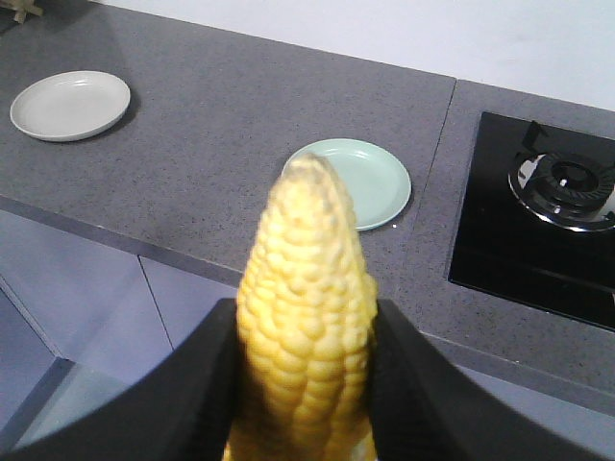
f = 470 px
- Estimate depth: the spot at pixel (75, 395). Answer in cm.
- 133.9 centimetres
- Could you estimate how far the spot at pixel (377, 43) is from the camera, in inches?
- 38.9 inches
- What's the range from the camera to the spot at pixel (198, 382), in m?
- 0.080 metres
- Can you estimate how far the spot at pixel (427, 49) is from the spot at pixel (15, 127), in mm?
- 780 millimetres
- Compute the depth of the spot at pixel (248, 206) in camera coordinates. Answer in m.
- 0.724 metres
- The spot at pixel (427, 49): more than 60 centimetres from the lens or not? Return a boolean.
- true
